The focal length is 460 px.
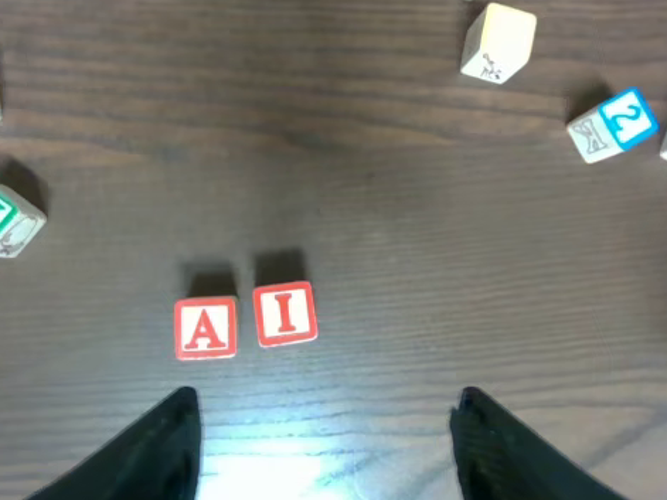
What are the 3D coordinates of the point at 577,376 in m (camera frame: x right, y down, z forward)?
(0.151, 0.079, 0.288)

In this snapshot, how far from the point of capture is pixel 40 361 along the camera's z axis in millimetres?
245

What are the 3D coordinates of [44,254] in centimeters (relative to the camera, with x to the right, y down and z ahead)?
(-16.0, 0.2, 24.9)

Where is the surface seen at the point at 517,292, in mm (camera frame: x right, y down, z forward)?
(113, 26, 286)

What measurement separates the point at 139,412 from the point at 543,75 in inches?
12.56

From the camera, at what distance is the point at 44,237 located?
0.249 m

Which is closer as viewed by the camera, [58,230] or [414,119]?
[58,230]

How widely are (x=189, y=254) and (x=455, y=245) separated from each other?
0.518 feet

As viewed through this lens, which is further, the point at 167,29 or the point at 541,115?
the point at 541,115

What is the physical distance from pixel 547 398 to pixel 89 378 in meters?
0.268

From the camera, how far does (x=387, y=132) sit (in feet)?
0.920

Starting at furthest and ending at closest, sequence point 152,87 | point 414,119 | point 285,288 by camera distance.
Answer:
point 414,119 > point 152,87 > point 285,288

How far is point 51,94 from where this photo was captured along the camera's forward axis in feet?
0.836

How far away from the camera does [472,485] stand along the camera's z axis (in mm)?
78

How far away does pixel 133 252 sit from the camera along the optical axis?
25.6 cm

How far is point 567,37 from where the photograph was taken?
30.2cm

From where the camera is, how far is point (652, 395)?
11.57 inches

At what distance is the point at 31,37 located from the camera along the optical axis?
25.5cm

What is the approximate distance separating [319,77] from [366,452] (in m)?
0.223

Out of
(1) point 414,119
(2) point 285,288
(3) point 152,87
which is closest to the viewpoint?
(2) point 285,288

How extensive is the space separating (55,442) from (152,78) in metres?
0.209

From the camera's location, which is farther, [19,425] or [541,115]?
[541,115]

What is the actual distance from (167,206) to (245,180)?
4.6 centimetres
